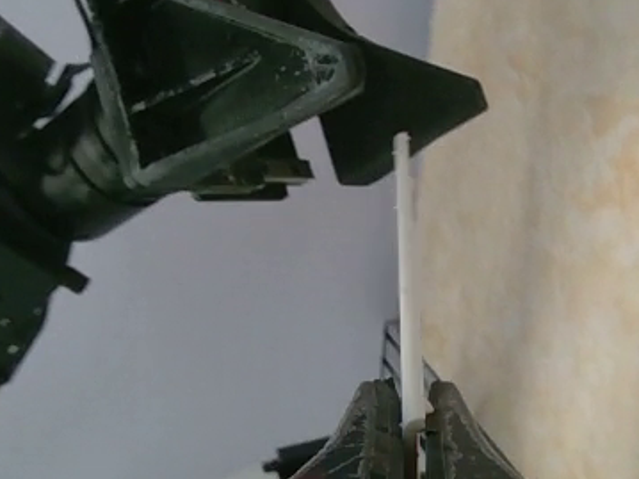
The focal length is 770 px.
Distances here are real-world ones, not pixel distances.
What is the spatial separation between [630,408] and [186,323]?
1.684ft

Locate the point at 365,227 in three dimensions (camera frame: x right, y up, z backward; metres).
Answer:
(0.050, 0.012, -0.805)

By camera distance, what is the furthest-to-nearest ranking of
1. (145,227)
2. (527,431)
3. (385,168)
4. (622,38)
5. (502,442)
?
(145,227) > (502,442) > (527,431) > (622,38) > (385,168)

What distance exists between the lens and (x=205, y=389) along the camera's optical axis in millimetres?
813

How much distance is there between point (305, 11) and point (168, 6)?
77mm

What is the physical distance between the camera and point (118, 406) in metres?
0.800

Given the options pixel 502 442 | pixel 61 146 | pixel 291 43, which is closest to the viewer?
pixel 291 43

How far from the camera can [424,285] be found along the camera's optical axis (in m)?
0.714

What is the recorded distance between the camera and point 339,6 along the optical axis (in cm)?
75.3

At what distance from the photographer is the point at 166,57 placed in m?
0.273

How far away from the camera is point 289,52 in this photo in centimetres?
24.5

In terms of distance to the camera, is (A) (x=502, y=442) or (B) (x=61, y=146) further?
(A) (x=502, y=442)

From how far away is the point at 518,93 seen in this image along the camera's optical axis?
0.518 metres

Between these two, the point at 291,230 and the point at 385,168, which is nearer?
the point at 385,168

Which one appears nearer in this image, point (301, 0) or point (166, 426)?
point (301, 0)

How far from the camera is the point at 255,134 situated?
9.95 inches

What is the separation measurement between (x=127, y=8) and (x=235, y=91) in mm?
51

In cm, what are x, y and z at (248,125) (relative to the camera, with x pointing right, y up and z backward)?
(-2.2, 3.6, -25.5)

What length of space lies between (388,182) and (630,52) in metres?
0.422

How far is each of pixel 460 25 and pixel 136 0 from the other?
0.415m

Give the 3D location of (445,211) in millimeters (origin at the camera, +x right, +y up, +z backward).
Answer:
(110, 24, -660)

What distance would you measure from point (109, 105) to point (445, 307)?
1.411ft

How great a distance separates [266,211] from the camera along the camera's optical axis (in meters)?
0.783
